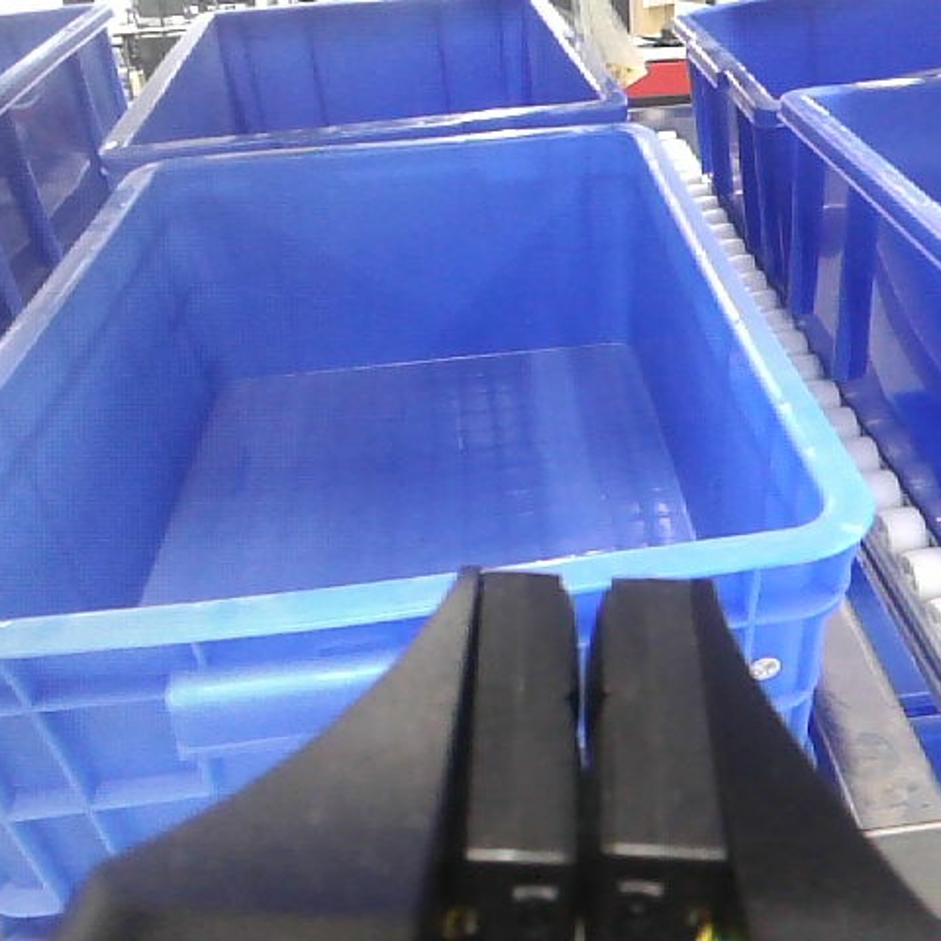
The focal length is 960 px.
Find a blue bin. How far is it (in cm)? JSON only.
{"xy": [391, 69], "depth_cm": 105.5}
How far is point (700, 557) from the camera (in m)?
0.279
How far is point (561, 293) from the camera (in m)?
0.669
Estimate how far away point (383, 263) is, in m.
0.649
